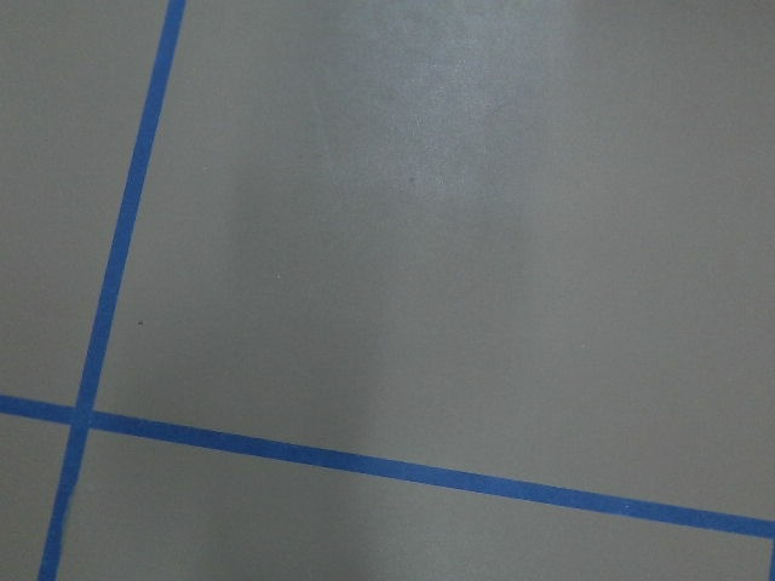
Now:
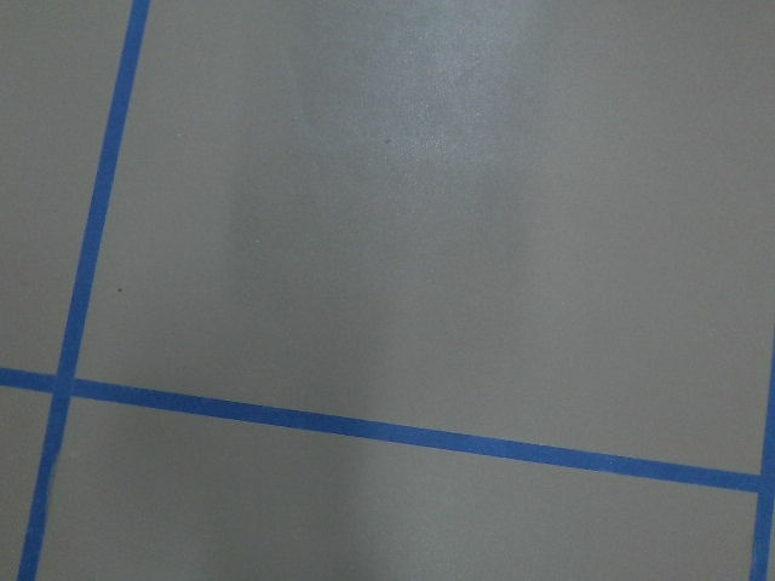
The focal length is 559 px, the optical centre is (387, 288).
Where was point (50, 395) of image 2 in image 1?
[68, 426]
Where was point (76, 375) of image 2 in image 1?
[95, 407]
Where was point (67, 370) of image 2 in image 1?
[86, 402]
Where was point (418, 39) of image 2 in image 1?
[444, 78]
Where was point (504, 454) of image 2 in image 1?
[520, 496]
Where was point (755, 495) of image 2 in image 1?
[770, 542]
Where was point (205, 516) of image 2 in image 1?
[220, 551]
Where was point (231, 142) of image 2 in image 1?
[256, 176]
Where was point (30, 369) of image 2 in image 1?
[49, 400]
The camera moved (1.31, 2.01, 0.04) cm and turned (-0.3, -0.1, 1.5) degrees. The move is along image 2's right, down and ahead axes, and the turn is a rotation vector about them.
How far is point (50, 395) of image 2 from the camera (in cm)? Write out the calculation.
Match in image 1: (68, 426)
Lens distortion: small
With the camera's turn undone = (68, 426) rotated by (0.3, 0.1, -1.5) degrees = (73, 431)
Parallax in y = 431 - 395 = 36 px
Pixels from centre = 431 - 288 = 143 px
Depth = (focal length · move down - pixels from centre · move ahead) / parallax = (559 · 2.01 - 143 · 0.04) / 36 = (1123.59 - 5.72) / 36 = 1117.87 / 36 = 31.1 cm
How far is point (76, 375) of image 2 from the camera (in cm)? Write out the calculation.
Match in image 1: (95, 407)
Lens distortion: small
With the camera's turn undone = (95, 407) rotated by (0.3, 0.1, -1.5) degrees = (100, 411)
Parallax in y = 411 - 375 = 36 px
Pixels from centre = 411 - 288 = 123 px
Depth = (focal length · move down - pixels from centre · move ahead) / parallax = (559 · 2.01 - 123 · 0.04) / 36 = (1123.59 - 4.92) / 36 = 1118.67 / 36 = 31.1 cm
